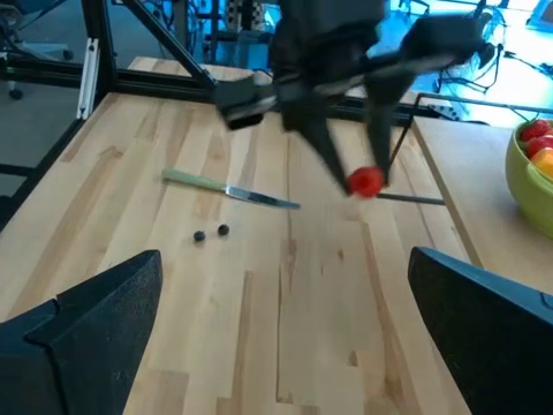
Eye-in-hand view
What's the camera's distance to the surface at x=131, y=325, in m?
I'd estimate 0.084 metres.
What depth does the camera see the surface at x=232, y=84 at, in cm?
That's 25.5 centimetres.
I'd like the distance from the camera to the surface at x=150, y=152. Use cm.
62.0 centimetres or so.
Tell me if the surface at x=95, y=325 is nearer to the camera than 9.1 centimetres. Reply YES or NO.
YES
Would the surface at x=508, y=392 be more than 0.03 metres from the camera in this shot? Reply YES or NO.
YES
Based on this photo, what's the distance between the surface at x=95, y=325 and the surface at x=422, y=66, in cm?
Roughly 26.2 centimetres.
